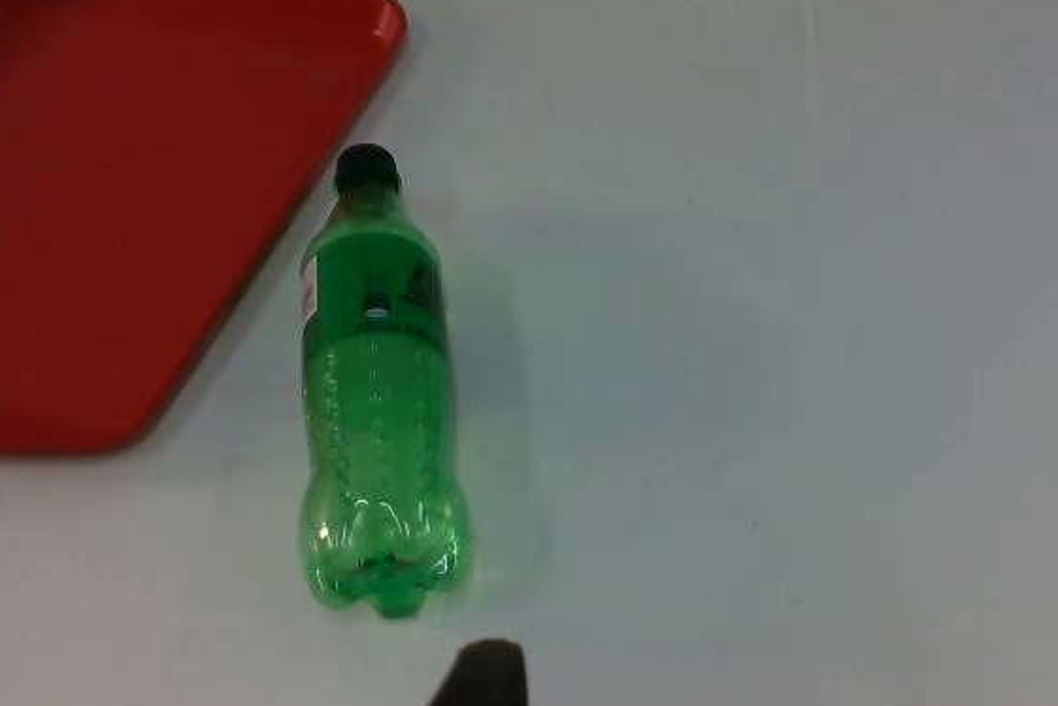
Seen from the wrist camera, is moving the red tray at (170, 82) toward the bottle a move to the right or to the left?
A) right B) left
A

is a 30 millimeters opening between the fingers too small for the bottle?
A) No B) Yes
B

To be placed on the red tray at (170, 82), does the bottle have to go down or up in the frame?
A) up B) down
A

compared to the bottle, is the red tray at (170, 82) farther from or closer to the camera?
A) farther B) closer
A

